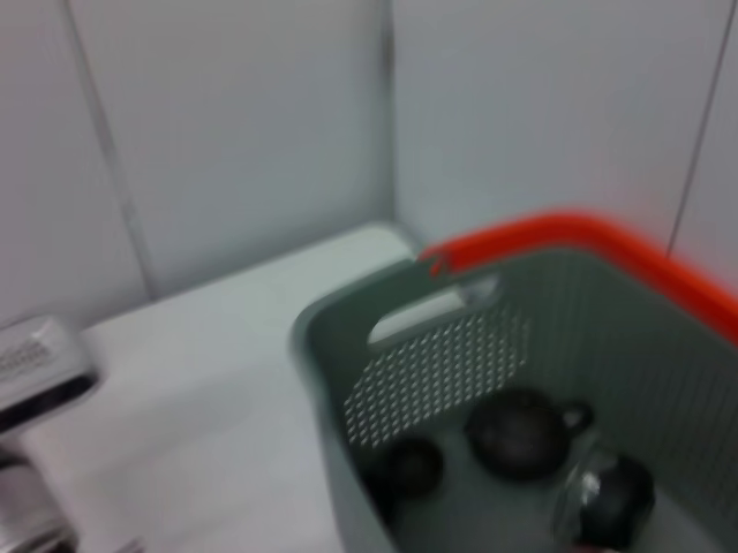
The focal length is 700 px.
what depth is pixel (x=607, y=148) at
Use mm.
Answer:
495 mm.
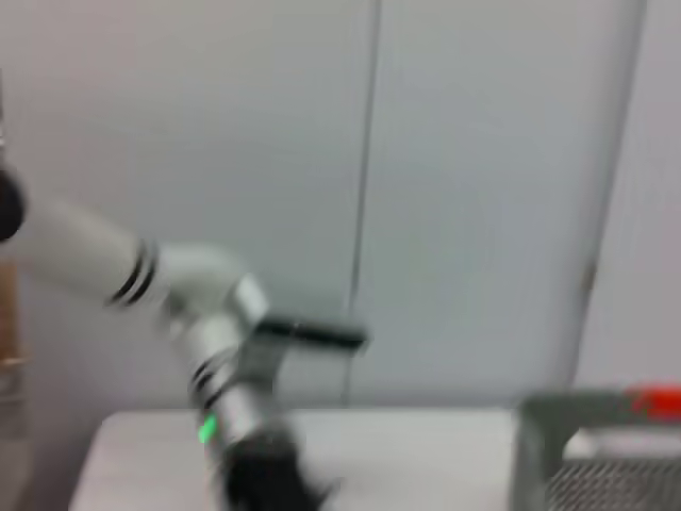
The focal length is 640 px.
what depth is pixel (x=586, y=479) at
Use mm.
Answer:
531 mm.
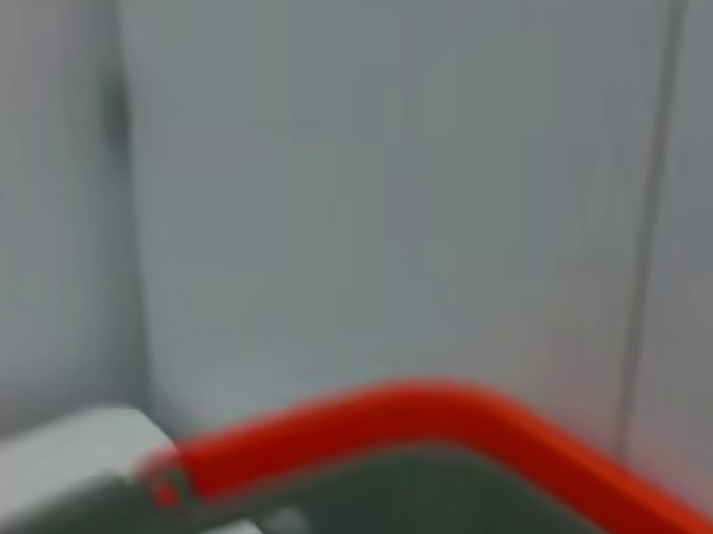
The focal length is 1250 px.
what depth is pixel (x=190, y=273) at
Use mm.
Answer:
722 mm.
